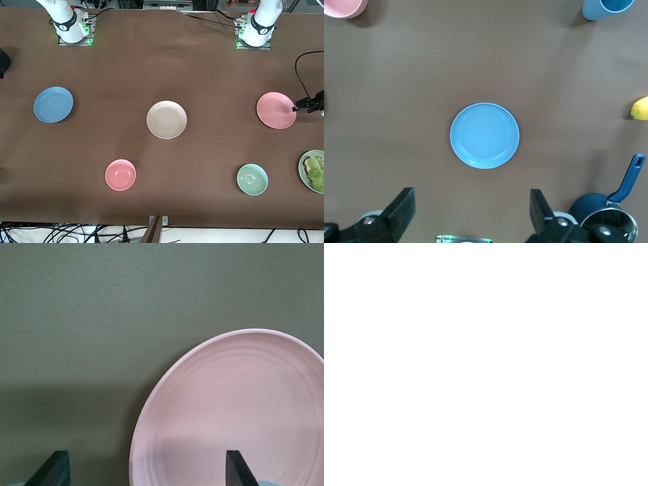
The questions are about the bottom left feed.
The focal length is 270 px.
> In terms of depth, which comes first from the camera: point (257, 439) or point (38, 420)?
point (38, 420)
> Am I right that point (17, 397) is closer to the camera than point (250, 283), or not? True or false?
true
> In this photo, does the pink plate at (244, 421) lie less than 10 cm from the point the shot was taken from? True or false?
false
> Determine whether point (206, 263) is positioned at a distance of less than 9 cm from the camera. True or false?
false
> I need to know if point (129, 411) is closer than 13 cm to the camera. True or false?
false
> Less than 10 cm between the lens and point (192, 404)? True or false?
false
